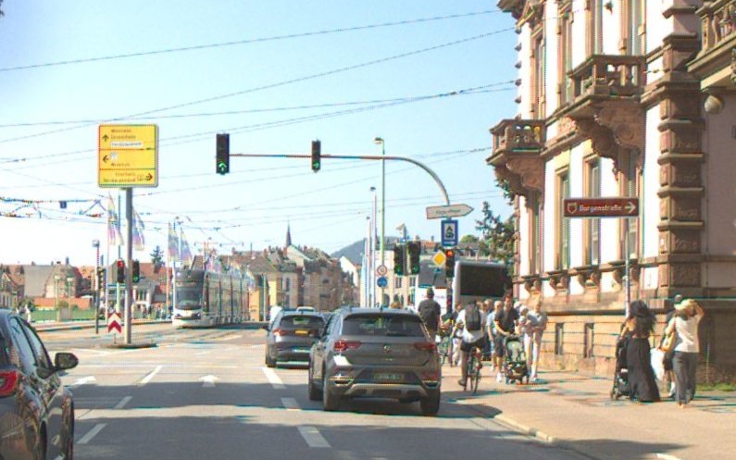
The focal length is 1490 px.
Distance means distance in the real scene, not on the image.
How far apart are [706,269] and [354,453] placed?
15479mm

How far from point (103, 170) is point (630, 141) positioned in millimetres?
29587

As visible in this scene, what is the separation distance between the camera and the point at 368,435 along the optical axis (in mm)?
18199

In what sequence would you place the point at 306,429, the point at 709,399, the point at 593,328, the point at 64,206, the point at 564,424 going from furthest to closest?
1. the point at 64,206
2. the point at 593,328
3. the point at 709,399
4. the point at 564,424
5. the point at 306,429

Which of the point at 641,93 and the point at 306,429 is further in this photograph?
the point at 641,93

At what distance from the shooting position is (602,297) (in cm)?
3454

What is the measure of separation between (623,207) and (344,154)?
15543mm

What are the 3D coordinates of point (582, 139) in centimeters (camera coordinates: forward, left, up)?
(3667, -511, 206)

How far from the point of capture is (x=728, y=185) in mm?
29685

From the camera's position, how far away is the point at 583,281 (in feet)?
119

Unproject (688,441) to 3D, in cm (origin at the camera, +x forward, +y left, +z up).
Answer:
(1744, -364, -231)

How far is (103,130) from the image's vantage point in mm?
56693

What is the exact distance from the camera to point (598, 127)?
3316 cm

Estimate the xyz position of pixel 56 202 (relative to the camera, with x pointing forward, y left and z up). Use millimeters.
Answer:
(59929, 12620, 1093)

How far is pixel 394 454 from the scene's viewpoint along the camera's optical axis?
51.7 ft

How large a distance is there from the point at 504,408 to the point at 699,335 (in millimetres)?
3274

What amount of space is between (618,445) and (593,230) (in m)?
19.3

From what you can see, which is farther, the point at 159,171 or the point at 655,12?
the point at 159,171

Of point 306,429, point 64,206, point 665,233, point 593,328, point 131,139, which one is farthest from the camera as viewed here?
point 64,206

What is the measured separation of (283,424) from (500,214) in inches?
1204

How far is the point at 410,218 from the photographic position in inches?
1755

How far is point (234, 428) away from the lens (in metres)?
19.1
